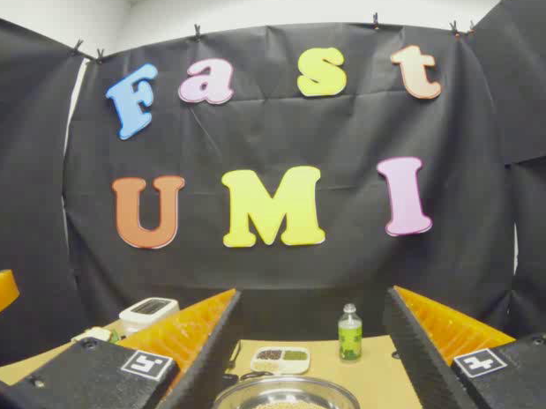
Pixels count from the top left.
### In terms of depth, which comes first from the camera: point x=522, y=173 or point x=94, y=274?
point x=522, y=173

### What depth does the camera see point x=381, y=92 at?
roughly 960 millimetres

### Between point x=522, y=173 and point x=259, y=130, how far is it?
roughly 1003 millimetres

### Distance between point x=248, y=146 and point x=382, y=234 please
roughly 600 millimetres

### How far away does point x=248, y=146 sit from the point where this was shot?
roughly 1030 millimetres

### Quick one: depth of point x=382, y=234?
roughly 901 millimetres

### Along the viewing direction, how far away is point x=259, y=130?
roughly 1032 millimetres

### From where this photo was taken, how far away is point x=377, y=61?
roughly 980 millimetres

